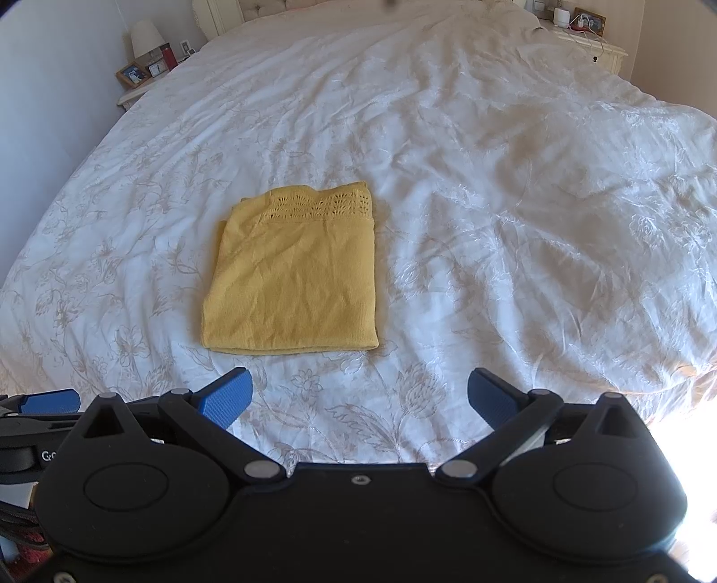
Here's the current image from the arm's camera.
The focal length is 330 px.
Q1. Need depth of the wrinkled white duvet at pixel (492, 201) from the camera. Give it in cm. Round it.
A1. 43 centimetres

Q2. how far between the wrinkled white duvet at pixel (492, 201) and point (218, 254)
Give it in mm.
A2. 379 millimetres

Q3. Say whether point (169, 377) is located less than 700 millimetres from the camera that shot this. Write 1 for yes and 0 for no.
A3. 1

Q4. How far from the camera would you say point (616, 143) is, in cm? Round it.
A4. 37 centimetres

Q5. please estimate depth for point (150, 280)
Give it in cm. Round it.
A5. 44 centimetres

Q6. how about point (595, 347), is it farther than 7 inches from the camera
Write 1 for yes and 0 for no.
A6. 1

